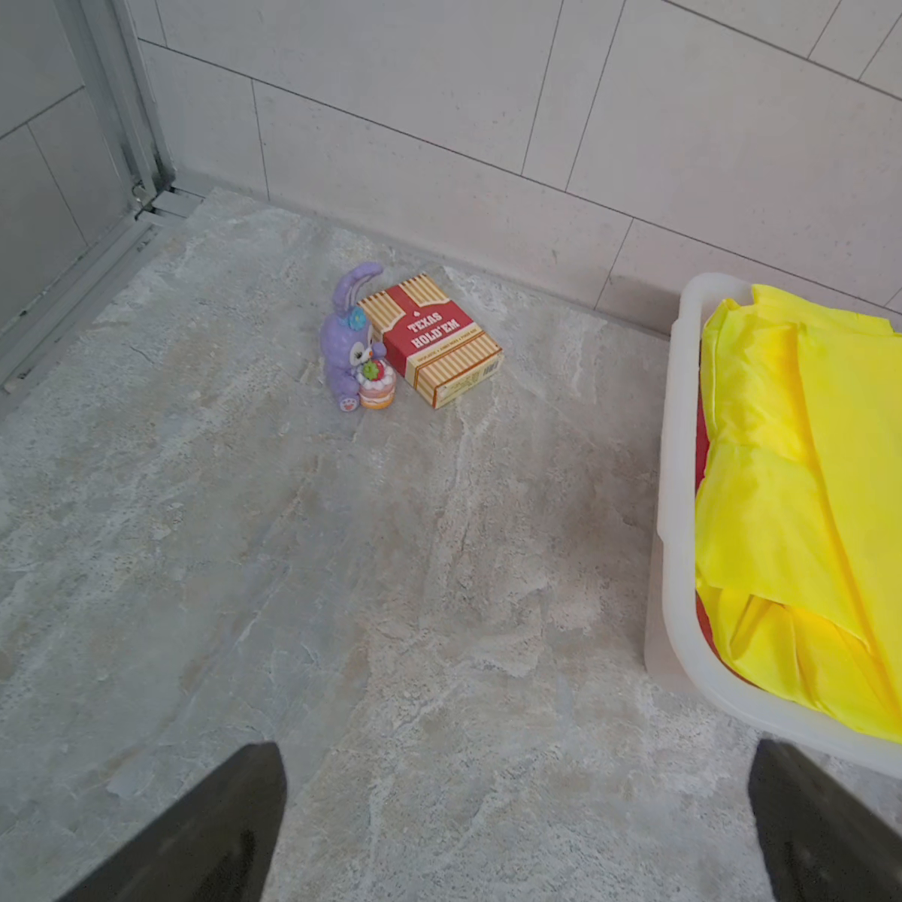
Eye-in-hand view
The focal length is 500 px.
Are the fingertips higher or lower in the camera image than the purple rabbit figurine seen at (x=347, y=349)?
The fingertips are lower in the camera image.

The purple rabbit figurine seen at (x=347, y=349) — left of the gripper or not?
Yes.

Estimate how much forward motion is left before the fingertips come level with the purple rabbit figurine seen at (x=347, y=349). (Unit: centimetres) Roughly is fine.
That'd be 23 cm.

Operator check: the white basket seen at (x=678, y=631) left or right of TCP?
Right, judging by the image.

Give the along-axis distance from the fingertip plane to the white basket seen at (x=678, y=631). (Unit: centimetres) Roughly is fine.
9 cm from the fingertips.

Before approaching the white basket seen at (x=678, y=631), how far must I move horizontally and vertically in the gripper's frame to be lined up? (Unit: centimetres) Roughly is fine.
Move the gripper 6 cm right and 5 cm down.

